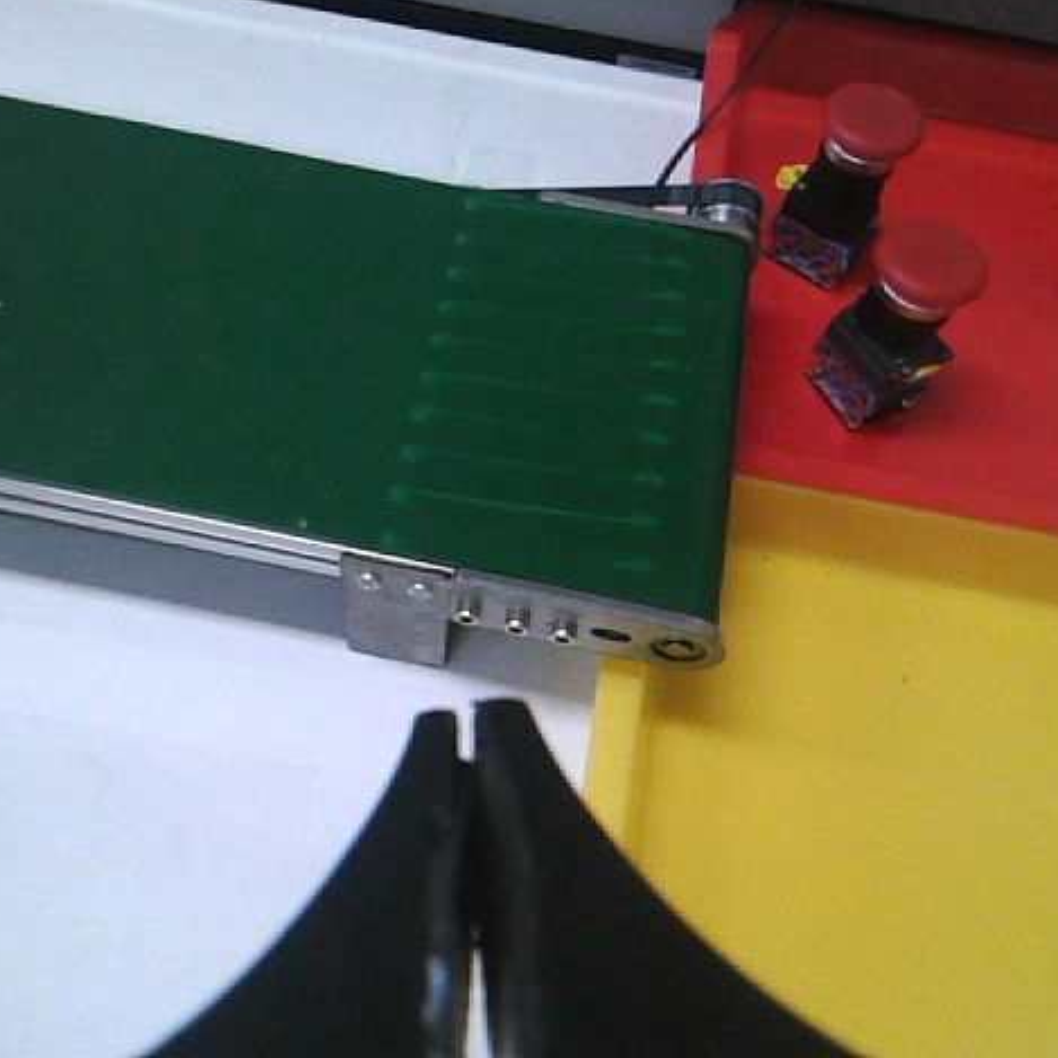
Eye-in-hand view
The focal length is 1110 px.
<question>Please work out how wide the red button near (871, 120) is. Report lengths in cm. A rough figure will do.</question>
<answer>approximately 4 cm</answer>
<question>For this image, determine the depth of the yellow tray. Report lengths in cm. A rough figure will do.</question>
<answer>approximately 36 cm</answer>
